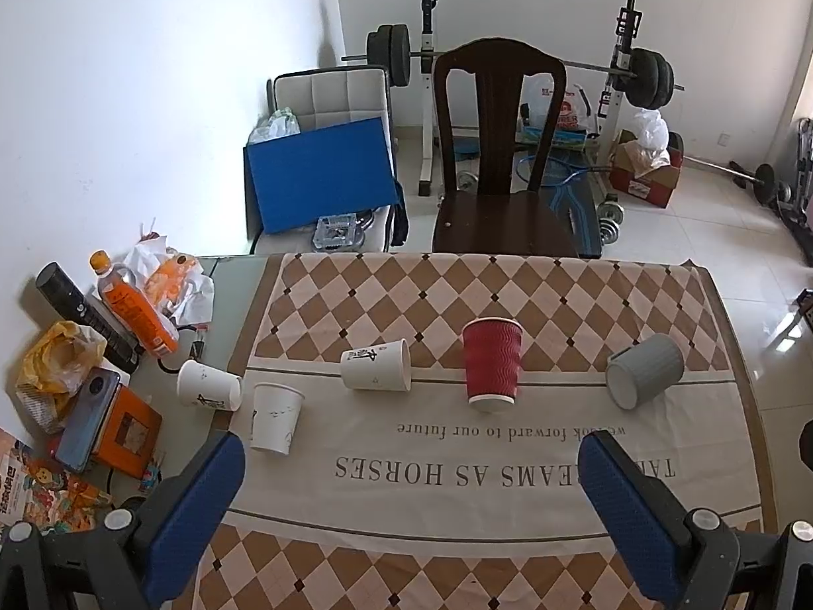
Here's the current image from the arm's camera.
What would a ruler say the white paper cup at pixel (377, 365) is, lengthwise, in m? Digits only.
0.10

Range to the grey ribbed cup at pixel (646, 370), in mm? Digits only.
495

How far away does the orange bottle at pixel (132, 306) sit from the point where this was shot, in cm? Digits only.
53

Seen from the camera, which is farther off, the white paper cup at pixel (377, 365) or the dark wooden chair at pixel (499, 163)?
dark wooden chair

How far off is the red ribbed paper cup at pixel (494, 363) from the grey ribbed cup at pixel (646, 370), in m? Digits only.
0.22

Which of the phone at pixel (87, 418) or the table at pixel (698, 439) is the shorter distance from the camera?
phone

